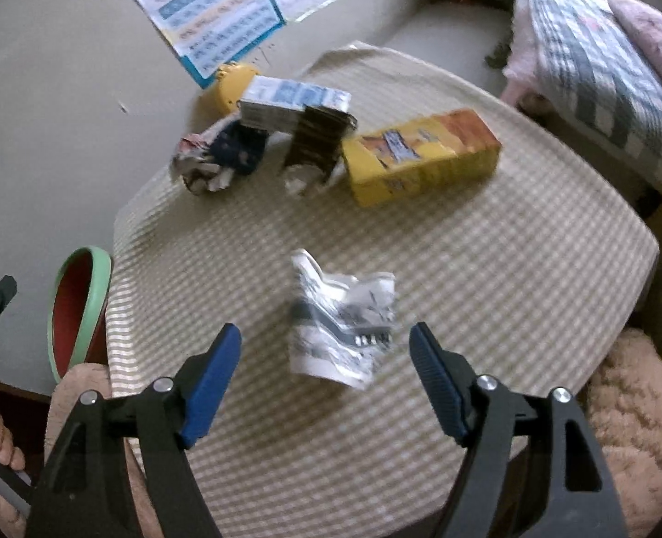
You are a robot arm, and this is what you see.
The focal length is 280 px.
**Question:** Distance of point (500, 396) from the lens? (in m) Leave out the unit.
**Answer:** 0.067

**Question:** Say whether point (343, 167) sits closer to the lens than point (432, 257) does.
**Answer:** No.

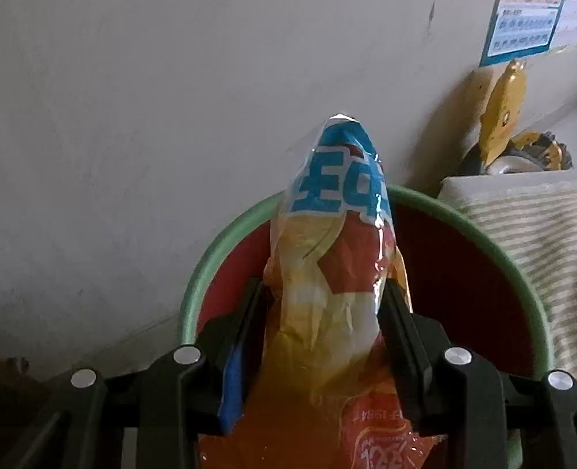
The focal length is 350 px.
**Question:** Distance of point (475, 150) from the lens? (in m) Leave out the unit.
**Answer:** 0.710

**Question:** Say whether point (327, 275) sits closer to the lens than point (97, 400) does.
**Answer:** No.

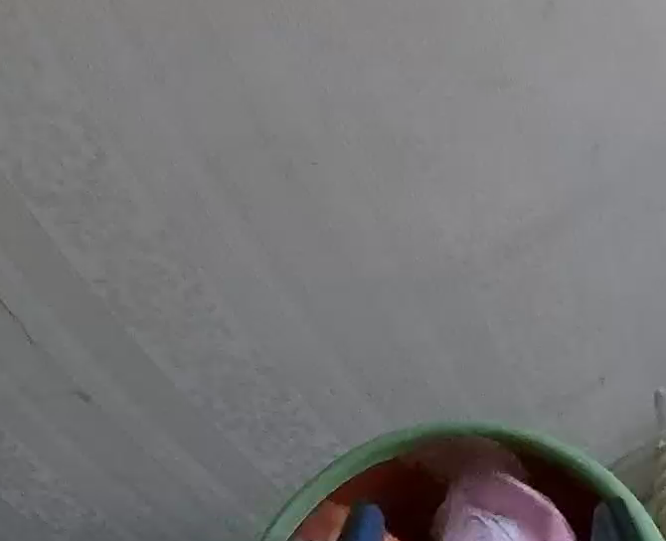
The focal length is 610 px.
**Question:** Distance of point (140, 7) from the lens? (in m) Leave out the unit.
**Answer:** 0.379

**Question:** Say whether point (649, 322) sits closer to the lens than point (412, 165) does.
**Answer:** No.

